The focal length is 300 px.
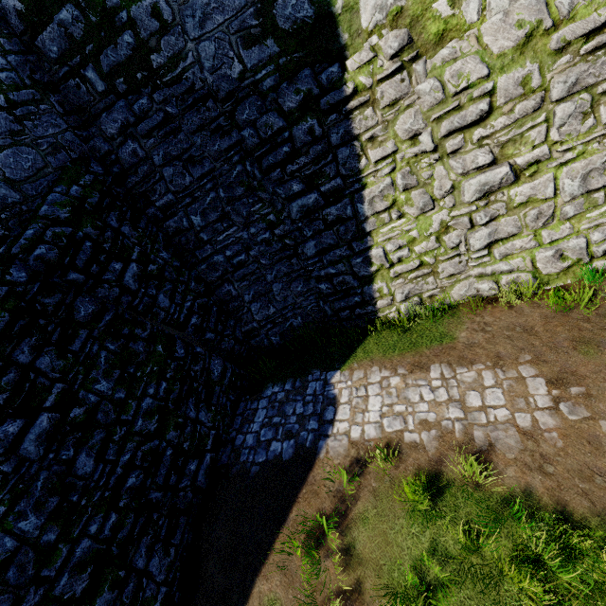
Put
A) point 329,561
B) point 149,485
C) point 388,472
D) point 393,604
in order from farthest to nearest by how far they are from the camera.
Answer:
point 149,485, point 388,472, point 329,561, point 393,604

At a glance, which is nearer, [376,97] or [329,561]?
[329,561]

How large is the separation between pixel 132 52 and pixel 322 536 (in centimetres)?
961

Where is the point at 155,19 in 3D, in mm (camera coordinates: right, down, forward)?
(-2785, -5363, 5730)

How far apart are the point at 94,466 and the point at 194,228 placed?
529cm

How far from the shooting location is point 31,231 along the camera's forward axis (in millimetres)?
5344

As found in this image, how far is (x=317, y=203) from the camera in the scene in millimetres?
6867

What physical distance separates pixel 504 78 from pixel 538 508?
666 centimetres

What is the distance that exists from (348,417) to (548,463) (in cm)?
317

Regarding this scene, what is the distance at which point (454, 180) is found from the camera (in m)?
6.12

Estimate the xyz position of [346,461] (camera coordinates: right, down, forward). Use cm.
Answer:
(78, 289, 552)

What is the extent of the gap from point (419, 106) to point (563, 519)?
22.3 ft

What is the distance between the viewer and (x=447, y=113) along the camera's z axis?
18.4 ft

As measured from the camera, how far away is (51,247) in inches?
212

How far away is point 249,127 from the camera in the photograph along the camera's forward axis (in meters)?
6.46

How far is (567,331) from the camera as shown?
18.3 ft

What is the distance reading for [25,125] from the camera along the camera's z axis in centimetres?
595

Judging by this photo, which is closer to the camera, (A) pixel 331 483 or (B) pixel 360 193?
(A) pixel 331 483

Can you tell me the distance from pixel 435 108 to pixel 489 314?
4304 millimetres

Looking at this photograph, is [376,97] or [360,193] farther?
[360,193]

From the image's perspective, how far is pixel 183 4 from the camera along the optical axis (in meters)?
5.53

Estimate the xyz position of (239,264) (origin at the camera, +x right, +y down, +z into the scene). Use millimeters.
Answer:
(-1655, -993, 7844)

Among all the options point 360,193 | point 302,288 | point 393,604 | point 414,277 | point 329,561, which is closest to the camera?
point 393,604
